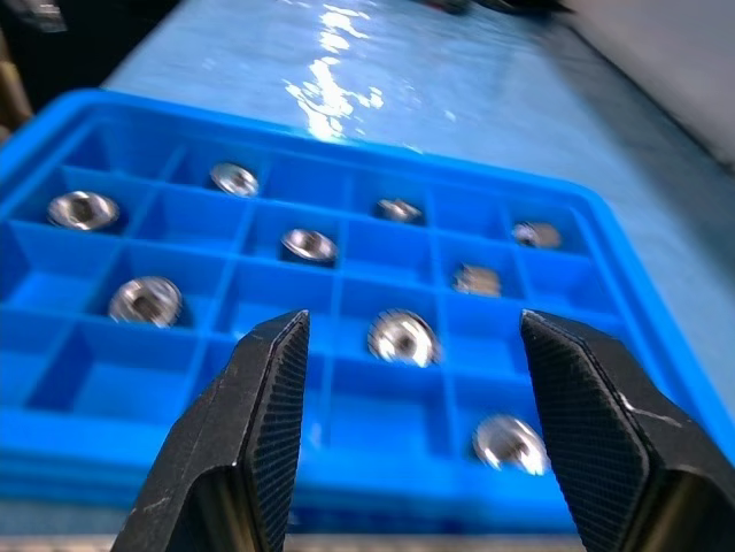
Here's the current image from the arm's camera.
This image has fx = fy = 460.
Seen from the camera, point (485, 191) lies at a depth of 30.2 centimetres.
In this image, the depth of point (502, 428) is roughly 19.9 centimetres.
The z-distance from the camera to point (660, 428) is 6.3 centimetres.
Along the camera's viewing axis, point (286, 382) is 7.9 centimetres out.
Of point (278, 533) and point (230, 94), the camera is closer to point (278, 533).
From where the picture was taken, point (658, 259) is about 37.5 centimetres away.
